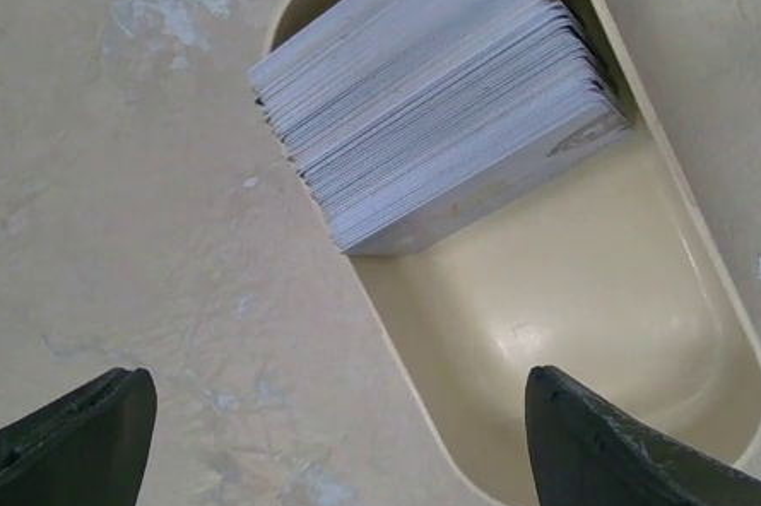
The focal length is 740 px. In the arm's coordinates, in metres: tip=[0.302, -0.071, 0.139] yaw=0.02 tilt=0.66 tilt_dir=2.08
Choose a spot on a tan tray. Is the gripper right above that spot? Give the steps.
Tan tray: at (578, 286)
Where the gripper would land: (471, 246)
Offset right in the picture: about 0.038 m
Offset up in the picture: about -0.011 m
Picture right, in the arm's axes = (cos(yaw), sin(yaw)) = (cos(0.02), sin(0.02)) = (1.000, 0.020)
Picture up, in the arm's axes = (-sin(yaw), cos(yaw)) = (-0.020, 1.000)
Move = offset right * picture right + offset up * picture up = 0.038 * (1.000, 0.020) + (-0.011) * (-0.020, 1.000) = (0.038, -0.010) m
Target = tip + move = (0.302, -0.071) + (0.038, -0.010) = (0.340, -0.081) m
Distance to move = sqrt(0.038^2 + (-0.010)^2) = 0.039 m
Lined up (within 0.02 m)? 0.039 >= 0.02, so no
